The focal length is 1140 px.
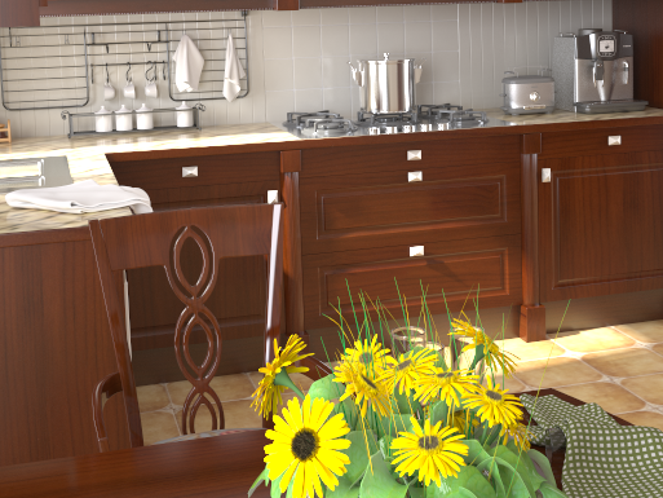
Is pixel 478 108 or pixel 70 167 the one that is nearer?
pixel 70 167

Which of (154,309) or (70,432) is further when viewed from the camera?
(154,309)

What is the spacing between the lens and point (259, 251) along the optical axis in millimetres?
2047

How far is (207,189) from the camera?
3.90 m

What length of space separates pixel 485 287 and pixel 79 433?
1945 millimetres

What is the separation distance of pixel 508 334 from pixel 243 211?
2441 millimetres

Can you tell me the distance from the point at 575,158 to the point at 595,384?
0.88m

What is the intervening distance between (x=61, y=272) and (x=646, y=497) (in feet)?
5.40

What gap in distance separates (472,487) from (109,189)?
2.04 meters

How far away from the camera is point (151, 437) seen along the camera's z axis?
11.6ft

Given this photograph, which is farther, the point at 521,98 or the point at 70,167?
the point at 521,98

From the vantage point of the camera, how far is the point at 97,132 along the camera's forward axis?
166 inches

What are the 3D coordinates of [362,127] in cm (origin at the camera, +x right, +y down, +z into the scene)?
(11, -45, 418)

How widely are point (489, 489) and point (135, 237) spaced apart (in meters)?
1.11

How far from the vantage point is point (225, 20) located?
4.33m

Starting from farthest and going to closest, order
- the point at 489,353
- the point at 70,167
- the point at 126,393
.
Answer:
the point at 70,167
the point at 126,393
the point at 489,353

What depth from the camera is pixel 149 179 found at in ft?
12.6

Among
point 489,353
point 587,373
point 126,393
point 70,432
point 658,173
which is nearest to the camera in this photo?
point 489,353

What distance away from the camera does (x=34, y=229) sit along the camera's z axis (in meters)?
2.56

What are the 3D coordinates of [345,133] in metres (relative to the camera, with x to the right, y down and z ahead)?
(0.05, -0.40, 4.01)

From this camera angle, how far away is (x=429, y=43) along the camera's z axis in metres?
4.59

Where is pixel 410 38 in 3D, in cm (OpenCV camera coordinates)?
(32, -85, 456)

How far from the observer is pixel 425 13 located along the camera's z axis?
456cm
